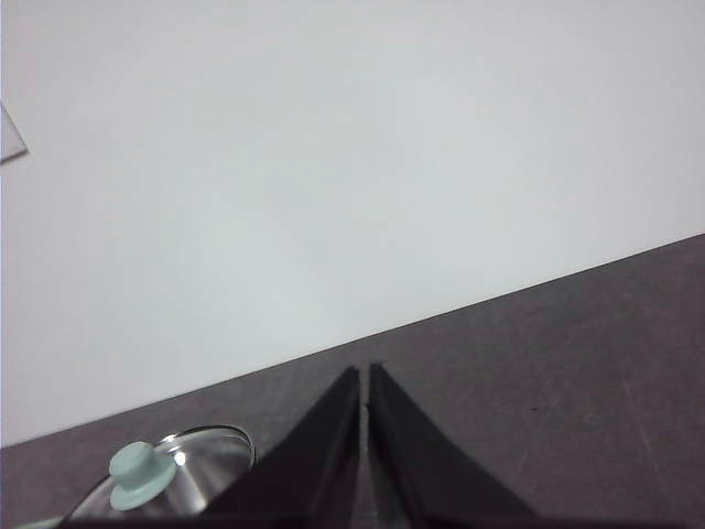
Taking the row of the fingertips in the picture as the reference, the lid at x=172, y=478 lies below it.
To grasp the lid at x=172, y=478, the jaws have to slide left.
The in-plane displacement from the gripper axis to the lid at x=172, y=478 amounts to 14 centimetres to the left and 20 centimetres down.
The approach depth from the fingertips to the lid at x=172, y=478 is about 17 centimetres.
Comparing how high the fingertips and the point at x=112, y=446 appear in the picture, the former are higher.
